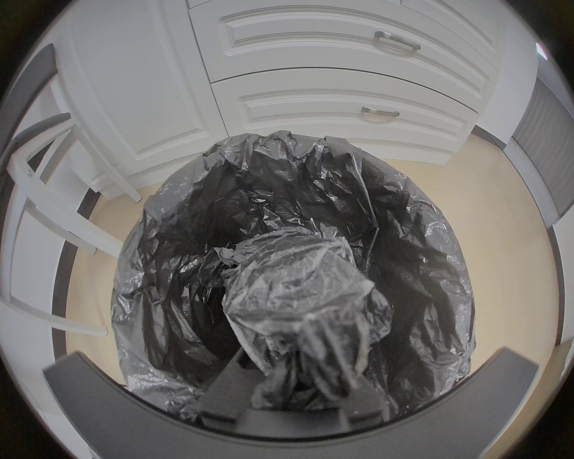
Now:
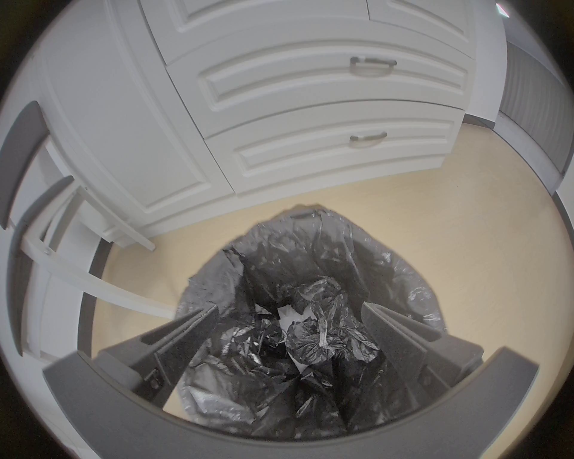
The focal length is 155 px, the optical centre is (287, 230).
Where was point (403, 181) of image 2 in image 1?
[406, 168]
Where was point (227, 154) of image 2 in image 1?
[231, 102]
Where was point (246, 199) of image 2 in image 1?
hidden
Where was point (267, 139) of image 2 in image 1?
[276, 92]
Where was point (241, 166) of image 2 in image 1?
[244, 117]
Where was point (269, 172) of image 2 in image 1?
[272, 129]
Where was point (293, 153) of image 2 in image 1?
[300, 112]
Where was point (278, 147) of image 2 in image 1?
[286, 103]
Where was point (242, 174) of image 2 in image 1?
[243, 126]
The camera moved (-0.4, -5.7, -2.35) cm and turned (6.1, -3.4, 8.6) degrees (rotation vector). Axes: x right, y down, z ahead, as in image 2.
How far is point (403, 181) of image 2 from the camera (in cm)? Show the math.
Same point in image 1: (406, 168)
Lens distortion: too large to triangulate
Depth by eye ≈ 44.8 cm
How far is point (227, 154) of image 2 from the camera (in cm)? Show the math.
Same point in image 1: (231, 102)
Lens distortion: too large to triangulate
Depth by eye ≈ 34.5 cm
